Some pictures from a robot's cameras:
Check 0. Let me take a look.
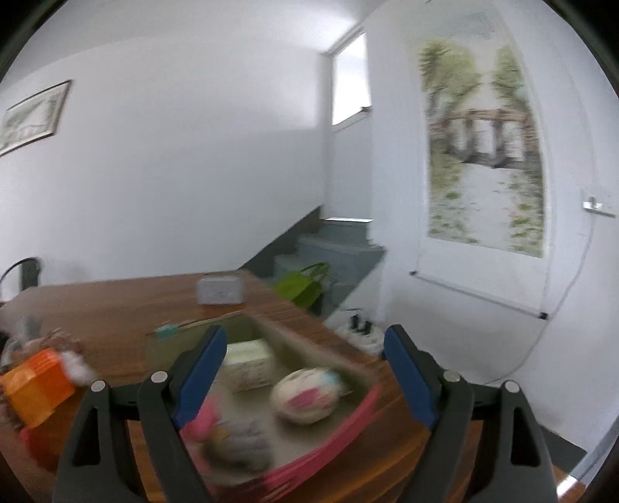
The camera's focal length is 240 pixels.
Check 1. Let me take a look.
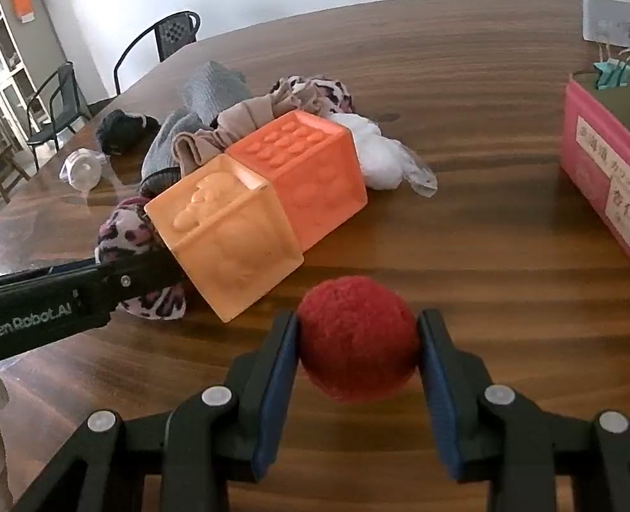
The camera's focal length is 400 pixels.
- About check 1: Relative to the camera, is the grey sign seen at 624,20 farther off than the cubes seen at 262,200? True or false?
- True
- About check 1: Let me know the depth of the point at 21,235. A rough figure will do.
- Approximately 35 cm
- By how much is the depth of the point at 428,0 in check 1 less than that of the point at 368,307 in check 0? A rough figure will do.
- 93 cm
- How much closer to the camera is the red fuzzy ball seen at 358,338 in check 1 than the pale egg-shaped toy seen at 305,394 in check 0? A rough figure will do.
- 9 cm
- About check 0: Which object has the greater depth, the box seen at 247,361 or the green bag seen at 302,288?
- The green bag
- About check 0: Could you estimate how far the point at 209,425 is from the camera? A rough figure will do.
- Approximately 15 cm
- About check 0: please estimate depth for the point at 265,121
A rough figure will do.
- Approximately 182 cm
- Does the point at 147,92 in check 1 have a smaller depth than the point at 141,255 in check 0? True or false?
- True
